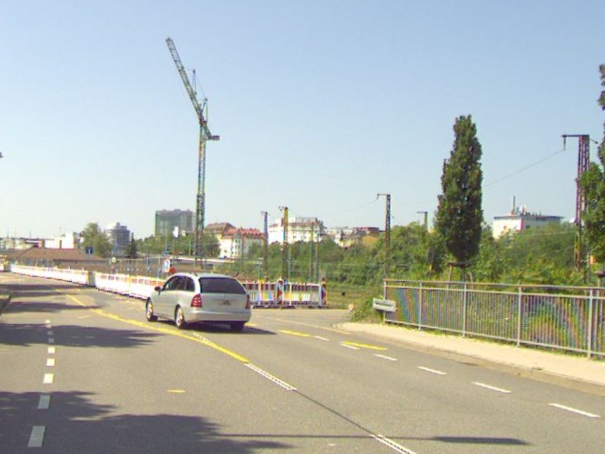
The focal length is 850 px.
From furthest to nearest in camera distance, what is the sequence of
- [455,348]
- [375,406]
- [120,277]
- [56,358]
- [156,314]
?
[120,277], [156,314], [455,348], [56,358], [375,406]

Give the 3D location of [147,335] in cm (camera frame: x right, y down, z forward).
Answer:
(-319, 214, 1726)

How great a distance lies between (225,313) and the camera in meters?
20.3

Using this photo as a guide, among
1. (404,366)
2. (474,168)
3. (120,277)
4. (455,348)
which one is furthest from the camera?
(120,277)

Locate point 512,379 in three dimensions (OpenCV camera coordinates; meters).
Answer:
(3.01, 2.18, 13.53)

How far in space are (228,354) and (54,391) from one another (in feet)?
16.5

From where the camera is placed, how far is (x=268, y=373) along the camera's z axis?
39.8ft

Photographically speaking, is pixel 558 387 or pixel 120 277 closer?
pixel 558 387

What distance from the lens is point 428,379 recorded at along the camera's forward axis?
1277 cm

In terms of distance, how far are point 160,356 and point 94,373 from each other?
2469 millimetres

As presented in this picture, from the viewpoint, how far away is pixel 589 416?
33.4 ft

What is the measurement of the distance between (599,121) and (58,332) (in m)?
12.5

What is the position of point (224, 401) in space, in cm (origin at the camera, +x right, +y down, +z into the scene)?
(-87, 186, 943)

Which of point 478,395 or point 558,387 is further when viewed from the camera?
point 558,387

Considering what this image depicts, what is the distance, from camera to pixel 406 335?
19752mm

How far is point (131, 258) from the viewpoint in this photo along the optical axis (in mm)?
45494

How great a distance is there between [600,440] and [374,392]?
9.66 feet

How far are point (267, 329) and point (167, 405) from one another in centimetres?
1204

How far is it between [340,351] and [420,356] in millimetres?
1390

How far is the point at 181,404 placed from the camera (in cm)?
923

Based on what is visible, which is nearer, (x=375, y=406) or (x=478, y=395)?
(x=375, y=406)

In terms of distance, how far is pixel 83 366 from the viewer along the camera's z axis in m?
12.0

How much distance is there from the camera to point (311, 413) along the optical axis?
29.4ft
